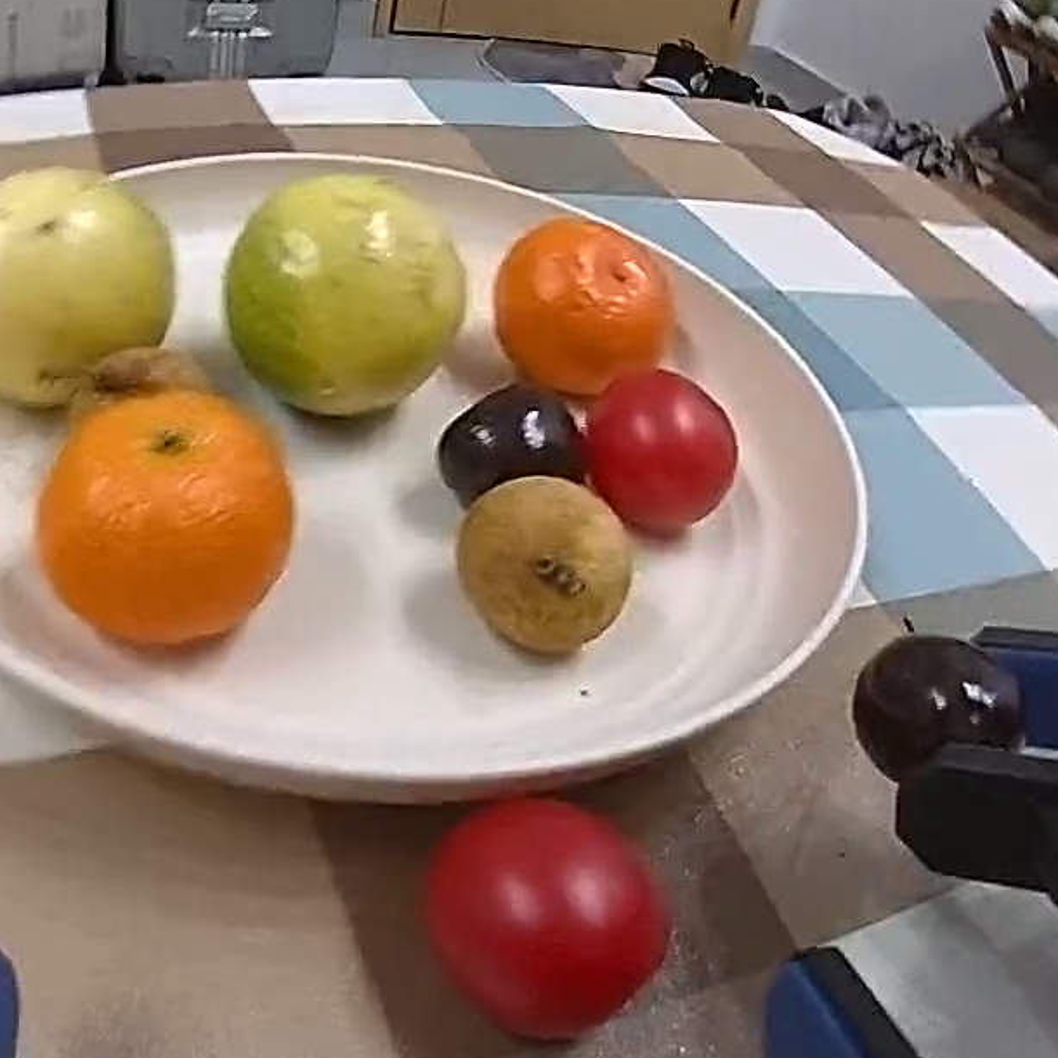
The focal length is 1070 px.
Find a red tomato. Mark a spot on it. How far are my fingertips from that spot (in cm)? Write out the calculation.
Where the fingertips would meet: at (382, 937), depth ≈ 13.1 cm
Red tomato: at (545, 913), depth ≈ 14.4 cm
Forward = object depth − fingertip depth = 14.4 − 13.1 = 1.3 cm
Right of the fingertips ≈ 2.3 cm
Down from the fingertips ≈ 0.0 cm
Straight-line distance = √(forward² + right² + down²) = √(1.3² + 2.3² + 0.0²) = 2.6 cm
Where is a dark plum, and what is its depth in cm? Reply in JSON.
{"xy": [935, 701], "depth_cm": 15.3}
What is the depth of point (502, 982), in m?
0.145
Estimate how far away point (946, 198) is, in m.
0.487
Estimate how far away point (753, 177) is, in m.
0.438
